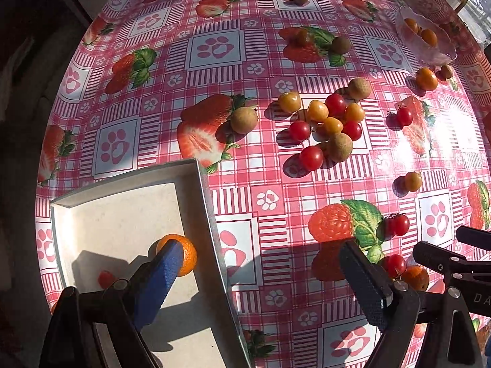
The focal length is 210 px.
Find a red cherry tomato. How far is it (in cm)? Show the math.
Position in the image: (312, 156)
Endpoints: (306, 147), (317, 168)
Size in pixels = sqrt((317 - 306)**2 + (168 - 147)**2) = 24 px
Real size ~ 2.1 cm
Depth = focal length * real size / size in pixels = 210 * 2.1 / 24 = 18.4 cm
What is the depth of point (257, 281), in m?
0.181
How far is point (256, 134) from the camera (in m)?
0.205
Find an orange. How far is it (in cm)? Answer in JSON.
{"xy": [190, 252], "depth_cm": 15.8}
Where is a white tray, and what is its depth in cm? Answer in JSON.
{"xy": [107, 225], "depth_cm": 18.6}
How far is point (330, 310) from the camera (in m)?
0.174
